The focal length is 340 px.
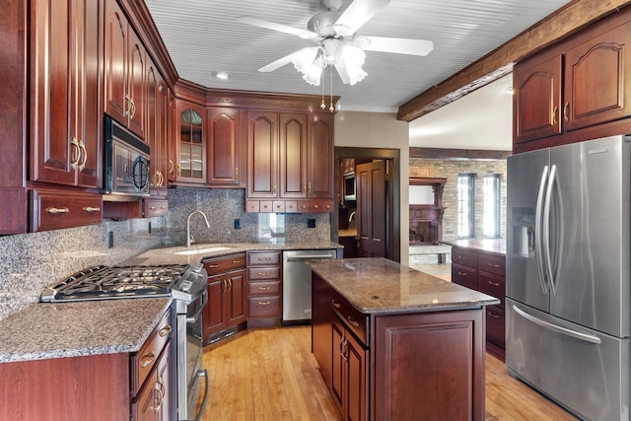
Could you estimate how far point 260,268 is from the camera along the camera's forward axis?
3668mm

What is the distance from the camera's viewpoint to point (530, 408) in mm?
2283

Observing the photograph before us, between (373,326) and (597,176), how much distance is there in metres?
1.59

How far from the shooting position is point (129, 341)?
46.9 inches

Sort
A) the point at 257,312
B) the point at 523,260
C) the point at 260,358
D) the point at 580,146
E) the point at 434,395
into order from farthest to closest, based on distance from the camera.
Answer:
1. the point at 257,312
2. the point at 260,358
3. the point at 523,260
4. the point at 580,146
5. the point at 434,395

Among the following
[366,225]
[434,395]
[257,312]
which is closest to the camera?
[434,395]

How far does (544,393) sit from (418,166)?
6.02 metres

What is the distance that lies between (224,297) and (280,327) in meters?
0.77

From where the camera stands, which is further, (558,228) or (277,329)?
(277,329)

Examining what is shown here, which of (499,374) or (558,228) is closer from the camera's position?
(558,228)

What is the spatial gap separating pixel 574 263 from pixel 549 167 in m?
0.64

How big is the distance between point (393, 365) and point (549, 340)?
4.50 feet

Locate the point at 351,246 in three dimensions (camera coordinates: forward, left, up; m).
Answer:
(5.95, -0.62, -0.63)

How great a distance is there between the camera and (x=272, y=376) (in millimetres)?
2730

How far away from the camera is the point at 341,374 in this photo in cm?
199

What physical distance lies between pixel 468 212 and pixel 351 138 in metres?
5.24

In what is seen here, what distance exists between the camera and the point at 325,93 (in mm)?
3852

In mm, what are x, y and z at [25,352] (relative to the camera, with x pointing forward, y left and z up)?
(1109, 936, -458)

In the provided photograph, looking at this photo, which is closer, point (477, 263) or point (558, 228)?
point (558, 228)

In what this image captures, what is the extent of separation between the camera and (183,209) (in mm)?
3998

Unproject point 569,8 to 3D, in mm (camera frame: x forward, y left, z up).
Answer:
(2107, -1555, 1238)

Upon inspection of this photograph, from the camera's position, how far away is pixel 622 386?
1.87 meters

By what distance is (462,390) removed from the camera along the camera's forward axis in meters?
1.72
